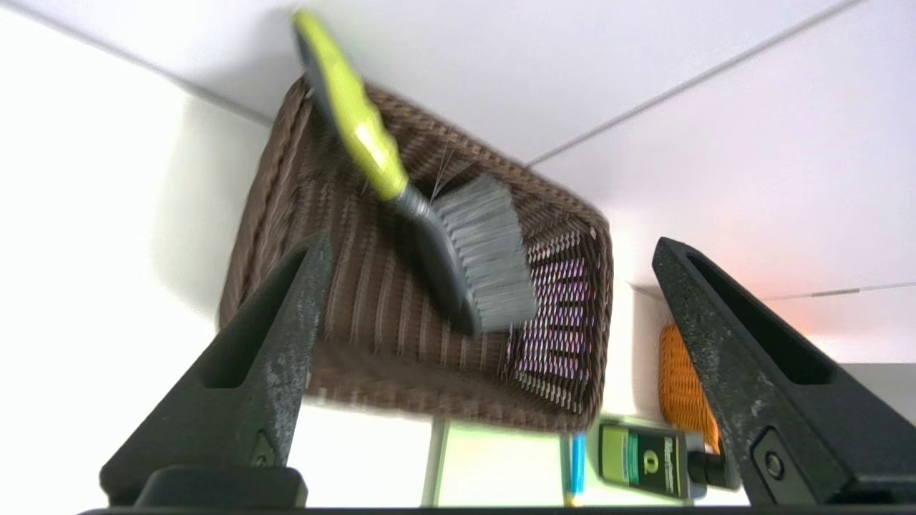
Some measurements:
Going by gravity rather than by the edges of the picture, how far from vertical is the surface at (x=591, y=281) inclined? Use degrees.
roughly 12°
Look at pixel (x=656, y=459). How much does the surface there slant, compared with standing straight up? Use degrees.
roughly 2°
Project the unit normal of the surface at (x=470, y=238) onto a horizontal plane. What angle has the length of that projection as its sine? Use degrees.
roughly 31°
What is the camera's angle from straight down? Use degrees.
roughly 37°
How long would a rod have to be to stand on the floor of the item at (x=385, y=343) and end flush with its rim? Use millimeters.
roughly 100 millimetres
